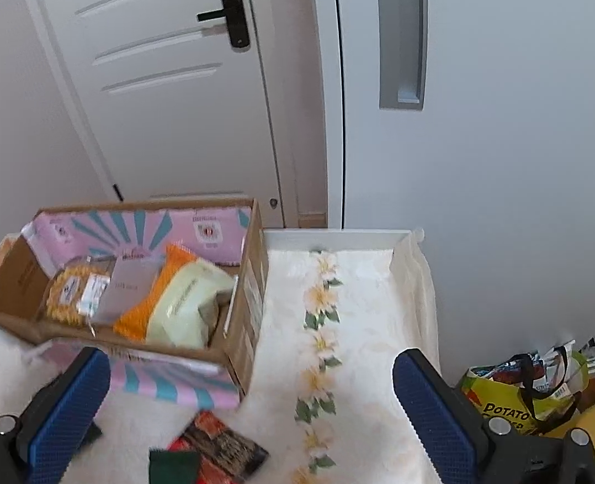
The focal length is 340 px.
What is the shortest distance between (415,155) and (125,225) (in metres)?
0.34

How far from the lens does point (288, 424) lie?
10.69 inches

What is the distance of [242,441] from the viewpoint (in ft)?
0.82

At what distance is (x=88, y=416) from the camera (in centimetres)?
7.6

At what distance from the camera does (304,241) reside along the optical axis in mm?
397

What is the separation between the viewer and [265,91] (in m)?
1.06

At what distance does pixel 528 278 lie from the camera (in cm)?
48.2

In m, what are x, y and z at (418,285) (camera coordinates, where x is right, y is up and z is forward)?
(0.121, -0.042, 0.323)

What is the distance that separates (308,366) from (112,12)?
3.925ft

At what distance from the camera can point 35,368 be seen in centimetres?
30.3

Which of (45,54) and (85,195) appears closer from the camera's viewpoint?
(45,54)

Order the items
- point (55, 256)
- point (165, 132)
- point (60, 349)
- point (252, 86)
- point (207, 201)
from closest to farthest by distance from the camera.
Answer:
1. point (60, 349)
2. point (207, 201)
3. point (55, 256)
4. point (252, 86)
5. point (165, 132)

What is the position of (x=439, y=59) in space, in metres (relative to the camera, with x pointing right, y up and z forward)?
(0.139, 0.169, 0.266)

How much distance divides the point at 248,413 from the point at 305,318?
0.12 meters

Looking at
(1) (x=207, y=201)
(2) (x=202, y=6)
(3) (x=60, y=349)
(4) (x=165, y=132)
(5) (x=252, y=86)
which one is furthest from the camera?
(4) (x=165, y=132)

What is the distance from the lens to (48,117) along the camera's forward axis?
0.96 m

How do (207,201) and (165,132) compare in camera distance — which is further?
(165,132)

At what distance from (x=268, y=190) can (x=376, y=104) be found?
42.69 inches

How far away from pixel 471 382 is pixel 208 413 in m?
0.71

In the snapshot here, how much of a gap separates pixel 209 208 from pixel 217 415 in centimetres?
20.5

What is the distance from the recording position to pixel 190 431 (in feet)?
0.84

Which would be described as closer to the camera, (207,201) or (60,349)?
(60,349)

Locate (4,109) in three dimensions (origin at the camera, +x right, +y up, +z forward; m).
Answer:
(-0.942, 0.464, 0.745)
